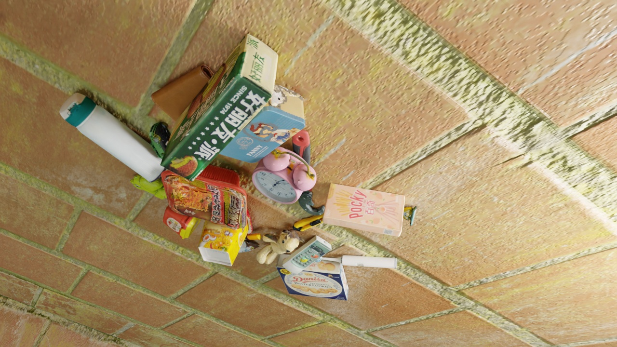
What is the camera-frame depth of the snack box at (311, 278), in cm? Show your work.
Edge pixels: (277, 271), (347, 281)
True size across the view ≈ 19.9 cm
Size in pixels = √((347 - 277)² + (281 - 271)²) = 71 px
Focal length ≈ 440 px
Depth = focal length × true size / size in pixels = 440 × 19.9 / 71 = 123.3 cm
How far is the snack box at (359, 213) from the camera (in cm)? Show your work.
Edge pixels: (325, 202), (403, 216)
True size across the view ≈ 16.0 cm
Size in pixels = √((403 - 325)² + (216 - 202)²) = 79 px
Depth = focal length × true size / size in pixels = 440 × 16.0 / 79 = 89.1 cm
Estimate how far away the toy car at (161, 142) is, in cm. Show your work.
Edge pixels: (165, 122), (155, 152)
True size across the view ≈ 6.4 cm
Size in pixels = √((165 - 155)² + (152 - 122)²) = 32 px
Depth = focal length × true size / size in pixels = 440 × 6.4 / 32 = 88.0 cm
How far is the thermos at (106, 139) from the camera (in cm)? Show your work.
Edge pixels: (65, 100), (161, 172)
True size across the view ≈ 24.4 cm
Size in pixels = √((161 - 65)² + (172 - 100)²) = 120 px
Depth = focal length × true size / size in pixels = 440 × 24.4 / 120 = 89.5 cm
